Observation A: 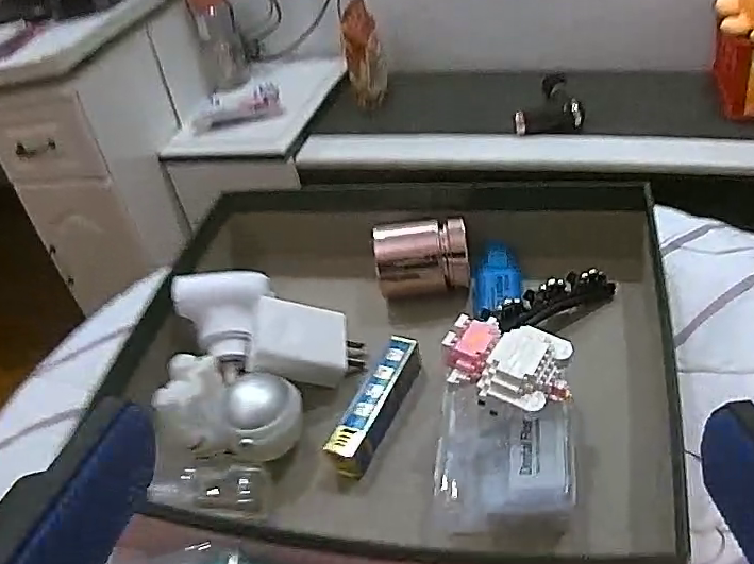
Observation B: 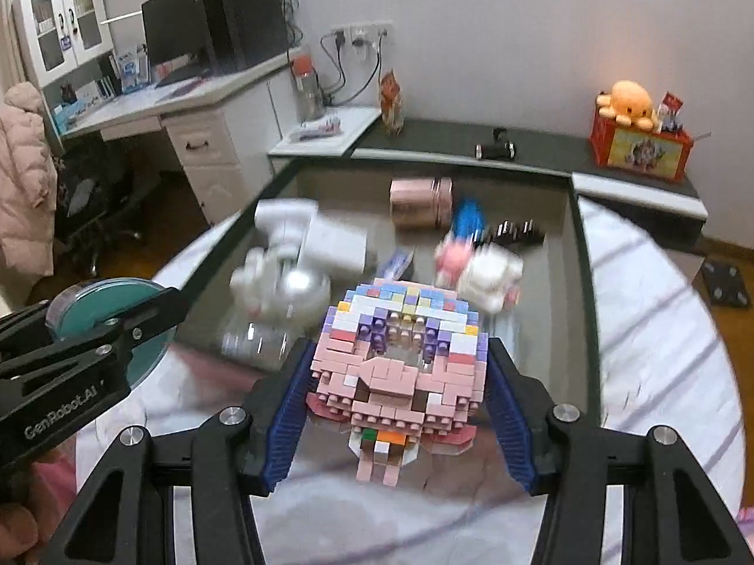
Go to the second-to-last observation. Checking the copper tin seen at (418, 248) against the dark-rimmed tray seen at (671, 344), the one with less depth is the dark-rimmed tray.
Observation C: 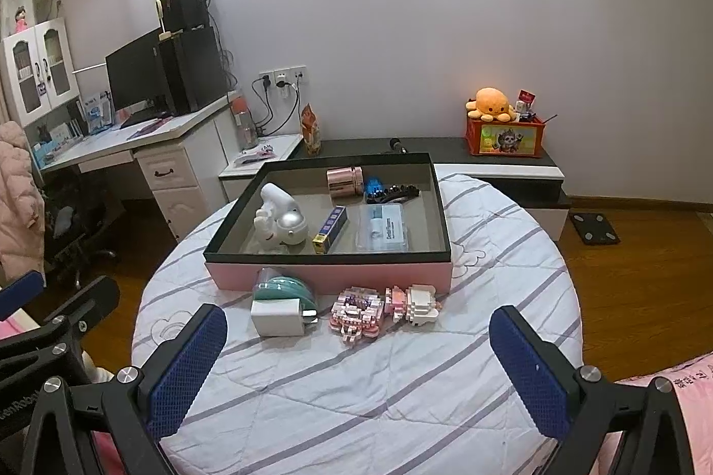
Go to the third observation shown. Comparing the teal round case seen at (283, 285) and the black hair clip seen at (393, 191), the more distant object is the black hair clip.
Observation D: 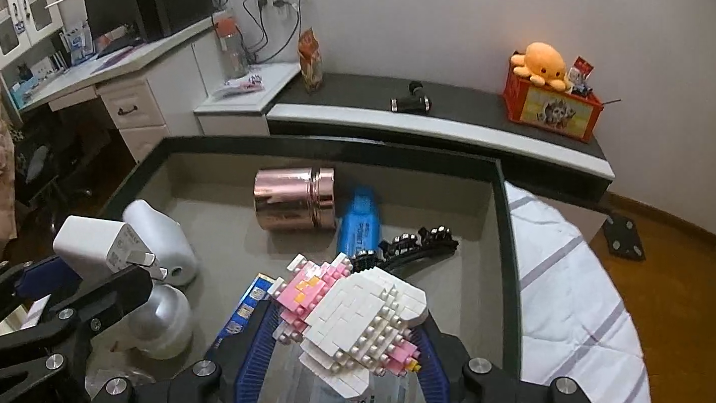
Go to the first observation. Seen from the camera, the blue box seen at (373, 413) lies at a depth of 310 mm.
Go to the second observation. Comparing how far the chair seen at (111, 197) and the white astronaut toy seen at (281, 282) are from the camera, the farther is the chair.
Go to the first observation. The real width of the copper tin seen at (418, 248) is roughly 54 mm.
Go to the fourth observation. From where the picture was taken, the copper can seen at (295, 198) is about 199 mm away.
